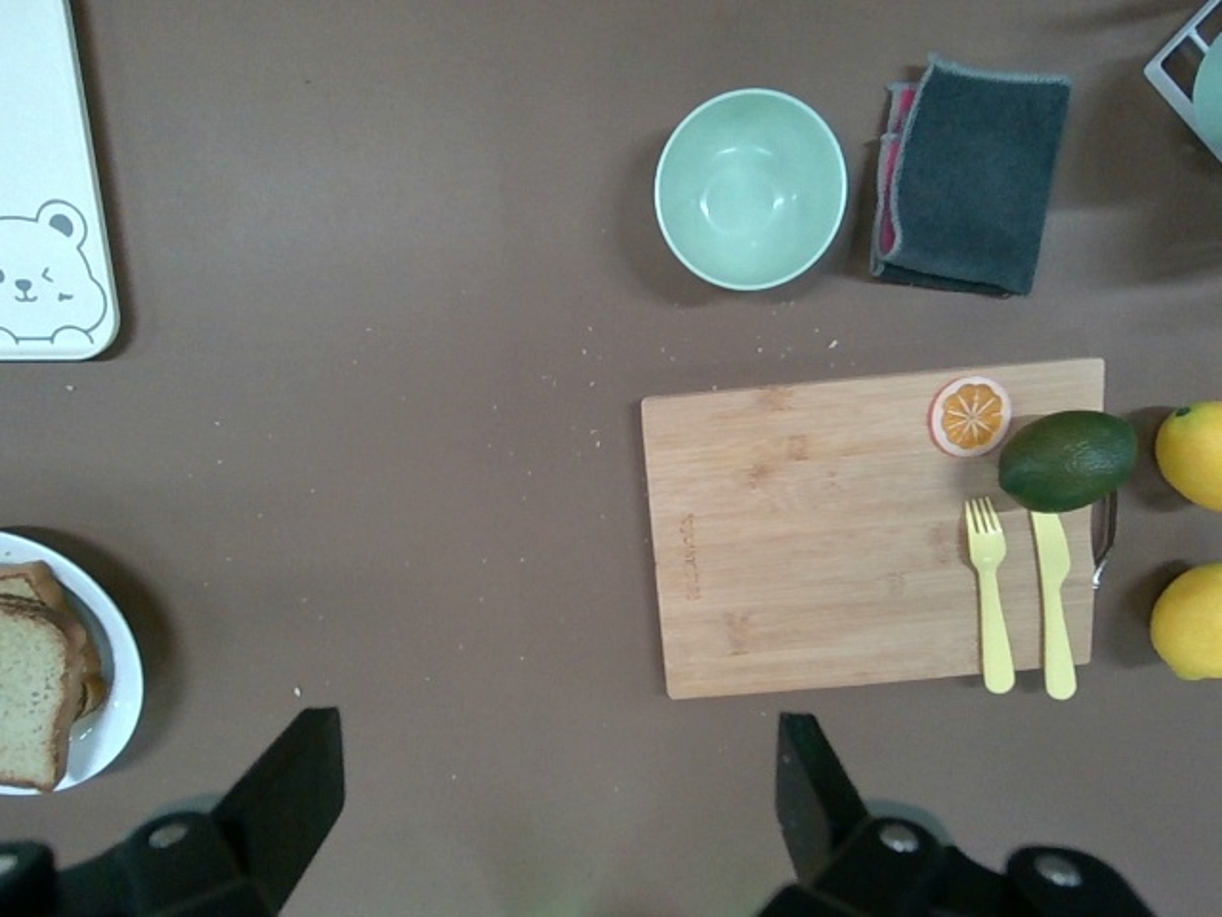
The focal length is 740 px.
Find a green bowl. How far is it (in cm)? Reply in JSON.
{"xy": [749, 182], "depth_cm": 49.4}
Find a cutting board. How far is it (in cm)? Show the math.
Pixel: (808, 501)
Opposite edges: (871, 379), (896, 680)
Size in pixels = √((896 − 871)² + (680 − 379)²) = 302 px
Real size ≈ 23.6 cm
Distance from the camera = focal length × real size / size in pixels = 740 × 23.6 / 302 = 57.8 cm
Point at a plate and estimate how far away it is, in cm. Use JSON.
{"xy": [100, 734], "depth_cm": 58.2}
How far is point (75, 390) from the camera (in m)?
0.551
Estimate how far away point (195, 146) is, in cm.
51.2
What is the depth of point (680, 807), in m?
0.614
